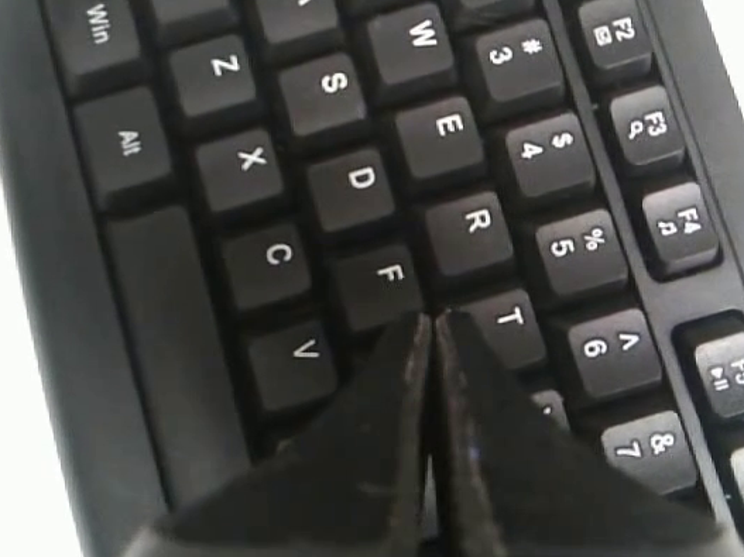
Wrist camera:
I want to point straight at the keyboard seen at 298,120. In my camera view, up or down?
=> up
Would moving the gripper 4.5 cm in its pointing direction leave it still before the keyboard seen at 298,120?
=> no
